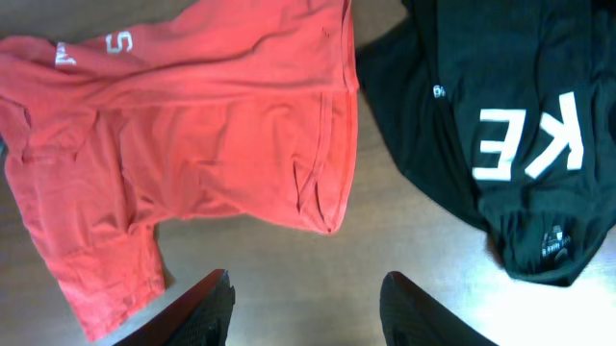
What's the depth of the black garment at pixel (488, 82) in this frame?
Answer: 15 inches
What's the sideways correction so the jaws line up with the red-orange fabric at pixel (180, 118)?
Answer: left by 8 inches
In order to align with the black garment at pixel (488, 82), should the arm translate left or right?
Answer: right
By how much should the gripper move forward to bring its tips level with the red-orange fabric?
Answer: 16 inches
